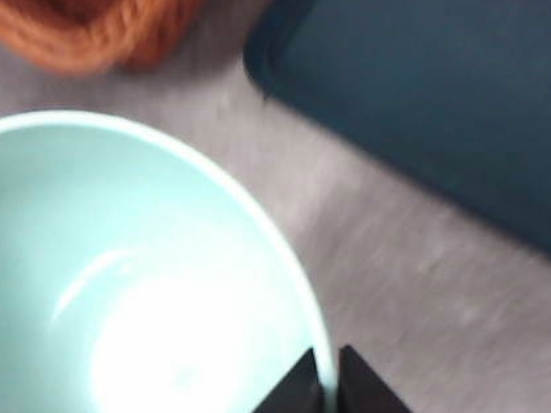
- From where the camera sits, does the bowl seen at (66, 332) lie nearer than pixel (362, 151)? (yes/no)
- yes
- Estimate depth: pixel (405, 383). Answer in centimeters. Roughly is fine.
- 25 cm
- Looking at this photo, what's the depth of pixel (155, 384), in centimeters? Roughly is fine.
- 17 cm
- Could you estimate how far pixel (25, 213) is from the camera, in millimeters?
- 158 mm
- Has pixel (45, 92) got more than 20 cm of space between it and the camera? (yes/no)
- yes
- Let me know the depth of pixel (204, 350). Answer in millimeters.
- 168 mm
